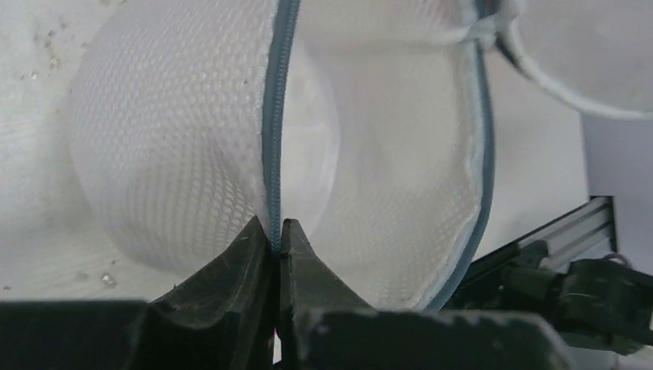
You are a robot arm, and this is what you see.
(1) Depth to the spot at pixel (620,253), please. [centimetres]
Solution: 68.1
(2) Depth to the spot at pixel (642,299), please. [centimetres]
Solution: 42.7
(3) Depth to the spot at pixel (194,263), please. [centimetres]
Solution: 16.9
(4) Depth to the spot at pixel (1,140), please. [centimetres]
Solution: 23.9
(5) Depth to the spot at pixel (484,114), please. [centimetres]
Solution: 21.1
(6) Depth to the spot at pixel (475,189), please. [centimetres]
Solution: 20.6
